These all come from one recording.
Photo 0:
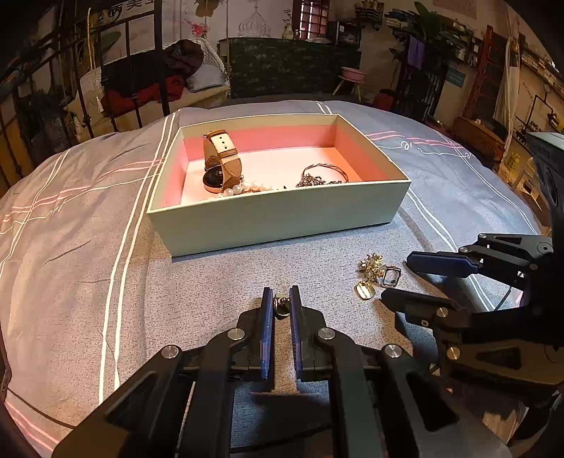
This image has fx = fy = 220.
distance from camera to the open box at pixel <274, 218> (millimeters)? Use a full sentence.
The open box at pixel <274, 218> sits 150 millimetres from the camera.
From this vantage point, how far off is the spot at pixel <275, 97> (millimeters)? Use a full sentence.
The spot at pixel <275, 97> is at a depth of 2053 millimetres.
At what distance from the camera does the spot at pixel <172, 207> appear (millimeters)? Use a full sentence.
Measured from the camera, the spot at pixel <172, 207> is 122 millimetres away.
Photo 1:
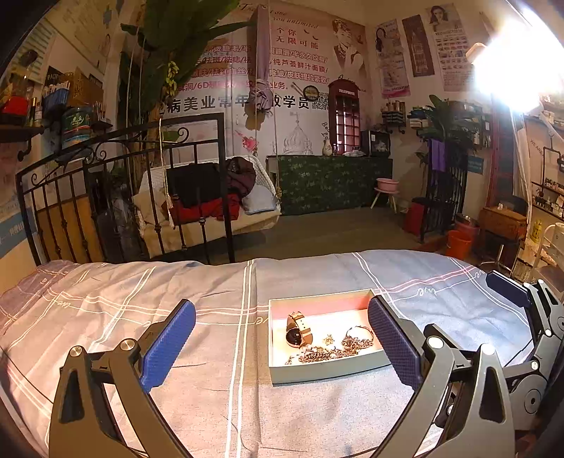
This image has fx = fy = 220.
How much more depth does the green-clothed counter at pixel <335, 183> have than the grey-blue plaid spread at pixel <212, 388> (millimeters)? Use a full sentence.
Taking the grey-blue plaid spread at pixel <212, 388> as the reference, the green-clothed counter at pixel <335, 183> is farther away by 2484 millimetres.
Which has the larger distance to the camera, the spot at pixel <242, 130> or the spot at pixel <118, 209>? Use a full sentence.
Of the spot at pixel <242, 130> and the spot at pixel <118, 209>, the one sitting further away is the spot at pixel <242, 130>.
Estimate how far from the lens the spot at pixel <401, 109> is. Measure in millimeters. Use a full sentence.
In this image, the depth of the spot at pixel <401, 109> is roughly 2498 millimetres.
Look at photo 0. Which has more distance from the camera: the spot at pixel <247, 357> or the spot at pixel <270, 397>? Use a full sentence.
Of the pair the spot at pixel <270, 397> and the spot at pixel <247, 357>, the one farther out is the spot at pixel <270, 397>.
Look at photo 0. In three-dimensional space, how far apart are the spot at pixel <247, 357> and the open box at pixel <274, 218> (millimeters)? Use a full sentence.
The spot at pixel <247, 357> and the open box at pixel <274, 218> sit about 98 millimetres from each other.
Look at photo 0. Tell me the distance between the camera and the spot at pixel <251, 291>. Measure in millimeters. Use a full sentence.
Looking through the camera, the spot at pixel <251, 291> is about 140 millimetres away.
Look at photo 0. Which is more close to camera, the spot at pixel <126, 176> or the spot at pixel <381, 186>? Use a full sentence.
Of the spot at pixel <126, 176> and the spot at pixel <381, 186>, the lower depth value goes to the spot at pixel <381, 186>.
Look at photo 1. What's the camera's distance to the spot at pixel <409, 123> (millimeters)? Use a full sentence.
From where the picture was taken, the spot at pixel <409, 123> is about 2488 millimetres away.
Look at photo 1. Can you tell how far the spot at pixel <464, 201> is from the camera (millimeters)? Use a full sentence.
The spot at pixel <464, 201> appears at a camera distance of 1973 millimetres.
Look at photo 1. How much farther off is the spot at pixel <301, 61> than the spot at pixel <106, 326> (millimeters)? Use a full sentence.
The camera's distance to the spot at pixel <301, 61> is greater than its distance to the spot at pixel <106, 326> by 2041 millimetres.
